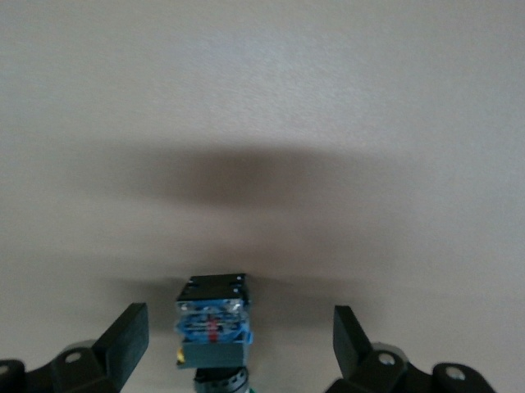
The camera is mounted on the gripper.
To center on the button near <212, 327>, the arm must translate left.
